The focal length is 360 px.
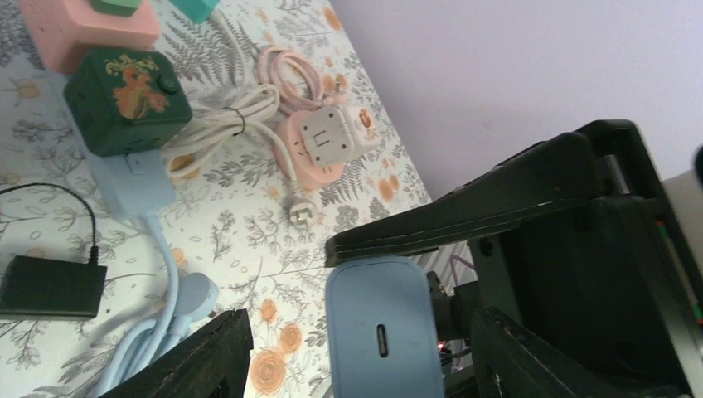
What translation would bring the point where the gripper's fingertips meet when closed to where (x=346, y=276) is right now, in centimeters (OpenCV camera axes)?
(-0.3, -1.4, 0.0)

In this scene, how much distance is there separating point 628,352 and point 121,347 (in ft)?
0.924

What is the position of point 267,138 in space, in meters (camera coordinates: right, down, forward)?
(-0.105, -0.072, 0.439)

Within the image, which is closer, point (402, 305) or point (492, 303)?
point (402, 305)

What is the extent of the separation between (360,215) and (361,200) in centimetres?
2.9

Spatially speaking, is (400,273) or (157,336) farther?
(157,336)

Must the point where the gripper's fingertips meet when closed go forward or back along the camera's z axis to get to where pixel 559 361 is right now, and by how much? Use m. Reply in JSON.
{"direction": "back", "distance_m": 0.034}

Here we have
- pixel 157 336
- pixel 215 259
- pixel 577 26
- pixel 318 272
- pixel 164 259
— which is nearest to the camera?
pixel 157 336

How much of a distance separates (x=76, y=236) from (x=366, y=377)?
26.6 centimetres

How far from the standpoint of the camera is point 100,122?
234mm

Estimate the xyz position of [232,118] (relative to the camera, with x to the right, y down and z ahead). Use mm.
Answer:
(-119, -78, 353)

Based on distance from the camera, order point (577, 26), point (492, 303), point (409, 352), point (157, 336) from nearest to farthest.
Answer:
point (409, 352) → point (492, 303) → point (157, 336) → point (577, 26)

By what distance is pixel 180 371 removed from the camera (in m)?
0.062

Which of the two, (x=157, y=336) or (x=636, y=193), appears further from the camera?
(x=157, y=336)

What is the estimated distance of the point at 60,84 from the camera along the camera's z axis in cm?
26.1

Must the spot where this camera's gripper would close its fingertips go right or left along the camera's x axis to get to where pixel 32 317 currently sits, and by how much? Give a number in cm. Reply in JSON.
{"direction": "left", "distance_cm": 19.9}

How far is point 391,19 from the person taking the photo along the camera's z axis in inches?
27.62

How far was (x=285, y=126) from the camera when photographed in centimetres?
43.0

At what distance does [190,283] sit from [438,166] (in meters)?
0.590

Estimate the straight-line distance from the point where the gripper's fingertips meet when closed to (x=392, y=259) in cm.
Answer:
2.0

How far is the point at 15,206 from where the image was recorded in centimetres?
23.8

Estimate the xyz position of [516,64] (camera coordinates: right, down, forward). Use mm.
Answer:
(291, -239, 636)

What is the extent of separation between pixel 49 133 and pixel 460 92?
0.632 m

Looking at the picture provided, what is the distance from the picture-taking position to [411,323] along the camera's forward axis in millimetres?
92

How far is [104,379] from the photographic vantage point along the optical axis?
234 mm

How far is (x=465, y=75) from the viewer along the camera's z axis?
2.232 feet

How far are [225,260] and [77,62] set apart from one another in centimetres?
19.5
